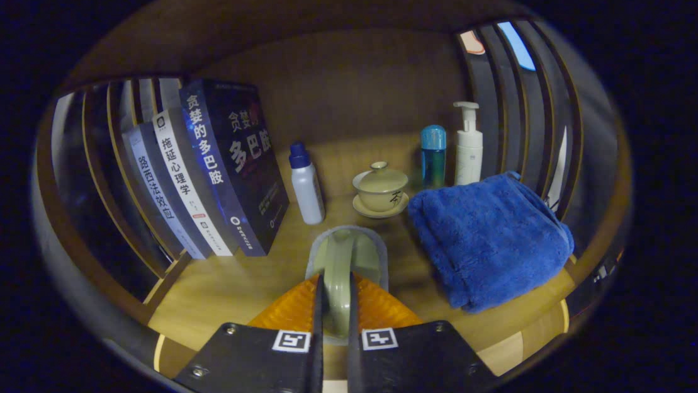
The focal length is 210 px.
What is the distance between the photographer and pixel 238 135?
222 millimetres

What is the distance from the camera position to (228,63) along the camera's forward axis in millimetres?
251

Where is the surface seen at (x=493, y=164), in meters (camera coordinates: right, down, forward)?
(0.250, -0.064, 0.289)

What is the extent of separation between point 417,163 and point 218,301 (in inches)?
15.50

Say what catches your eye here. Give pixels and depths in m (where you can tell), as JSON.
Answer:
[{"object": "saucer", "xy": [384, 215], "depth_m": 0.289}, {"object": "teal bottle", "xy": [432, 156], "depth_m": 0.267}, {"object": "slatted side panel", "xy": [106, 172]}, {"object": "folded blue towel", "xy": [490, 240], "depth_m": 0.153}, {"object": "white pump bottle", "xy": [469, 143], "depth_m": 0.263}, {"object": "wooden countertop", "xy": [226, 284], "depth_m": 0.200}]

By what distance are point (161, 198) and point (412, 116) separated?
423 mm

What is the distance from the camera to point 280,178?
0.357 meters

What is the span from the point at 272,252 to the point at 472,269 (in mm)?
240

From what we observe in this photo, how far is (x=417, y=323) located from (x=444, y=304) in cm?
10.8

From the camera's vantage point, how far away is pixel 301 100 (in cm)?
30.3

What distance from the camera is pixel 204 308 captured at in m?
0.160

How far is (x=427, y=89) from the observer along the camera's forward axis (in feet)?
0.961

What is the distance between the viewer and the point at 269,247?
262 mm

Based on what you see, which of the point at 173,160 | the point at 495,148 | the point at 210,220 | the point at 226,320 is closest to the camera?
the point at 226,320

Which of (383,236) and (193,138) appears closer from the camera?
(193,138)

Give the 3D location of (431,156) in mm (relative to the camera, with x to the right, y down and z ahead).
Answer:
(116, -64, 268)

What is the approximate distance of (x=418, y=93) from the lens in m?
0.298

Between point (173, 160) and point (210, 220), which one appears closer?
point (173, 160)
